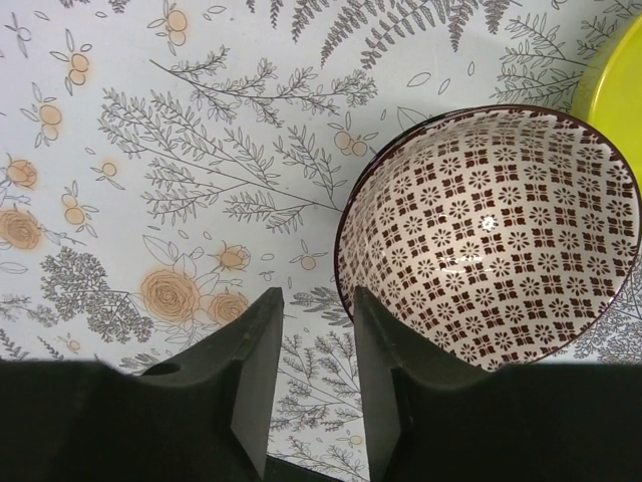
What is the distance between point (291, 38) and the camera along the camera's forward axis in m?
0.200

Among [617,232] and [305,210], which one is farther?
[305,210]

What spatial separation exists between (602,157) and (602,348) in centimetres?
16.9

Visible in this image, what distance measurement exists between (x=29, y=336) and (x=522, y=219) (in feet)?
1.103

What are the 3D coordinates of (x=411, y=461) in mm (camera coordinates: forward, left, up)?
(66, -15, -37)

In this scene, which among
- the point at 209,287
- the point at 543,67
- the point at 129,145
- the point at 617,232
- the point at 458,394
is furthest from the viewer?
the point at 209,287

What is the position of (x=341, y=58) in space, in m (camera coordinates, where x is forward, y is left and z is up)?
(0.201, -0.010, 0.096)

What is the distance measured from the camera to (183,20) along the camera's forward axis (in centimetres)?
20.1

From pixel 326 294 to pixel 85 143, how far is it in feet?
0.558

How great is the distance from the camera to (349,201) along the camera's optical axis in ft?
0.471

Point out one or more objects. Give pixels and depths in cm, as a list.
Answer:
- brown-patterned bowl (492,232): 19.9 cm

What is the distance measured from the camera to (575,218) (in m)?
0.168

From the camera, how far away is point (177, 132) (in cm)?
22.2

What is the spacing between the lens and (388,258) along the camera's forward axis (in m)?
0.199

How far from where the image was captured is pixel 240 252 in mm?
247

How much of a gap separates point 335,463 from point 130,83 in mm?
298

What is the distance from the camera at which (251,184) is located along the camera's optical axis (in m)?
0.230
